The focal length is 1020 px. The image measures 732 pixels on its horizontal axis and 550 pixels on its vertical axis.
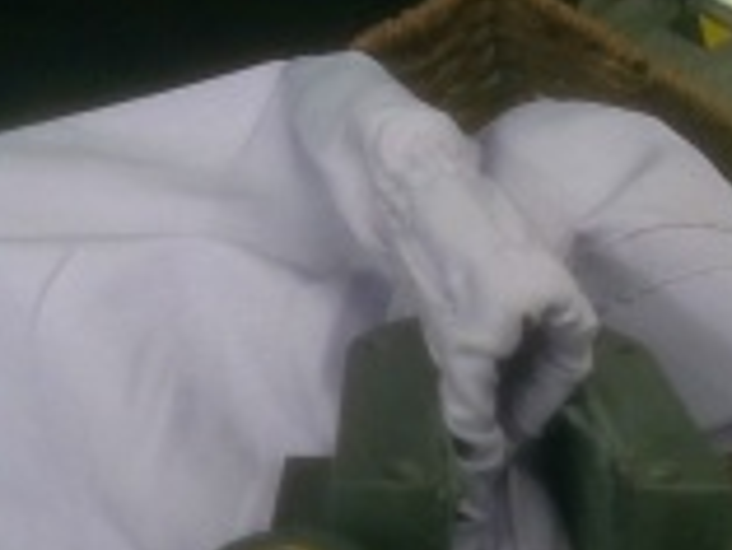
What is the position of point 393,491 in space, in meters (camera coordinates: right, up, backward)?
(0.002, -0.016, -0.074)

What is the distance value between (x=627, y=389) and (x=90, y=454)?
86 millimetres

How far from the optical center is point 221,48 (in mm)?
1195

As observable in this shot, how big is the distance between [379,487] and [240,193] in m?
0.113

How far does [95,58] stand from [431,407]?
1086 millimetres

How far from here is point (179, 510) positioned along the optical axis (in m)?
0.132

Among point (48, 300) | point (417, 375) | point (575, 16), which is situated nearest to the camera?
point (417, 375)

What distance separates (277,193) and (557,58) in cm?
21.6

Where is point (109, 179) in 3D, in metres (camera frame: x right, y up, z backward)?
(-0.047, 0.018, -0.192)

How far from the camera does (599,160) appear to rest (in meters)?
0.141

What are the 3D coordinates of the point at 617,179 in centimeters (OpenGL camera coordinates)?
(3.4, 1.3, -13.8)

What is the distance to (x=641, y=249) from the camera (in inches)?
5.00

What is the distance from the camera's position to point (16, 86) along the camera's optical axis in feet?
3.485

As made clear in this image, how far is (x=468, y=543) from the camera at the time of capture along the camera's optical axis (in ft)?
0.269

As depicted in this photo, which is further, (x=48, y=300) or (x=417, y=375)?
(x=48, y=300)

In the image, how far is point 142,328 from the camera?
0.535 ft

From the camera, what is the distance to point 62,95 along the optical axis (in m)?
1.103

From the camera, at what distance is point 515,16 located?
0.374 m

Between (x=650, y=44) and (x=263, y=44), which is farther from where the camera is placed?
(x=650, y=44)

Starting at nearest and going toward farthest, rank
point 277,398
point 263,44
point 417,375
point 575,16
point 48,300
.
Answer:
point 417,375
point 277,398
point 48,300
point 575,16
point 263,44

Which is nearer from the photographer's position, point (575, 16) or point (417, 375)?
point (417, 375)
